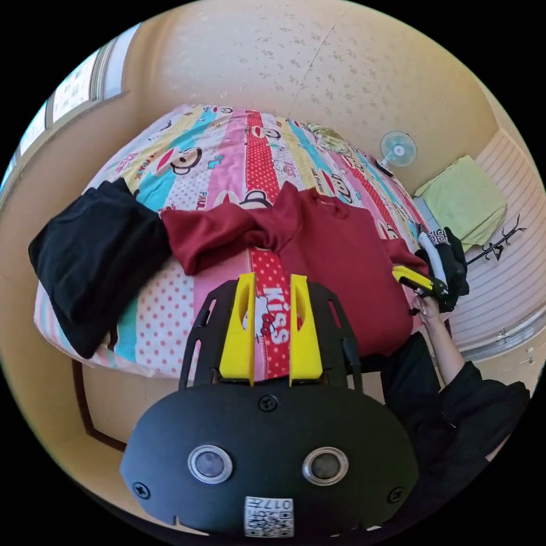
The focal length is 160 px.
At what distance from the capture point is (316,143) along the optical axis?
81.4cm

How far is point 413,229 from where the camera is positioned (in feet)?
2.42

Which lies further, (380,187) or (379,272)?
(380,187)

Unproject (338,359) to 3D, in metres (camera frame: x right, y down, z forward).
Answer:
(0.029, 0.038, 0.066)

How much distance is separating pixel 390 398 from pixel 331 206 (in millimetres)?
766

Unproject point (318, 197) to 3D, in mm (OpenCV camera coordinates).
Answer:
(141, -271, 480)

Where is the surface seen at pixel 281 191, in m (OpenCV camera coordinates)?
(0.015, -0.225, 0.380)

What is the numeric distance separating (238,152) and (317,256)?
1.658 feet

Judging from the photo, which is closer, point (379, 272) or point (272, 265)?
point (272, 265)

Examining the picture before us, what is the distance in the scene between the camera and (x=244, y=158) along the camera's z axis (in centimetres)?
48.1

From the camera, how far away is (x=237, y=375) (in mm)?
60

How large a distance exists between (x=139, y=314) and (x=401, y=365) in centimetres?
80.9

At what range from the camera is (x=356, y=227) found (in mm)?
470

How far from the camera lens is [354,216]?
49.4cm

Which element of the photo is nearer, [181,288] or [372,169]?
[181,288]

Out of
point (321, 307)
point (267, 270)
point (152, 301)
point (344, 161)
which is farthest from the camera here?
point (344, 161)

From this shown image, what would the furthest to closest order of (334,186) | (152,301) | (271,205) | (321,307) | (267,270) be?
1. (334,186)
2. (271,205)
3. (267,270)
4. (152,301)
5. (321,307)

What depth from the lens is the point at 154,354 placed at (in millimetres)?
196

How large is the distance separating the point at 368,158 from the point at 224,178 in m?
1.49

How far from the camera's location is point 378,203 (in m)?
0.67

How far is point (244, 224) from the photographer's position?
308 mm

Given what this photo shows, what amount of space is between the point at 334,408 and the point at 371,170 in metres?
1.45
